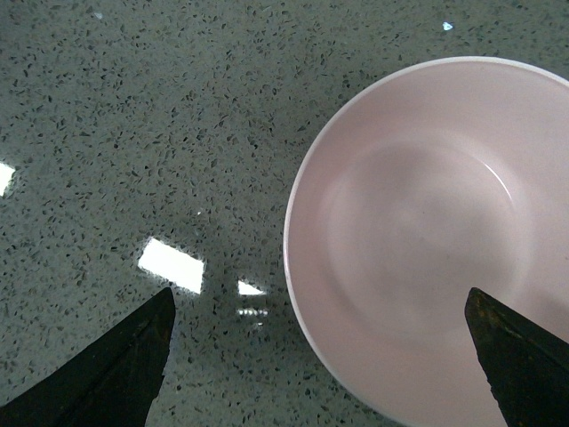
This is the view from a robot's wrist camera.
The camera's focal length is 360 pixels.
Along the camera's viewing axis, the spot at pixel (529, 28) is 15.0cm out.
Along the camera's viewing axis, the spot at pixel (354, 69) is 15.1cm out.
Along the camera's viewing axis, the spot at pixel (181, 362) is 14.8cm out.
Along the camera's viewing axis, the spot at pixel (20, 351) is 15.1cm out.
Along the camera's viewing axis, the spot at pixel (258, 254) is 14.9cm out.
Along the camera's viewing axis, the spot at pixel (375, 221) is 14.8cm out.
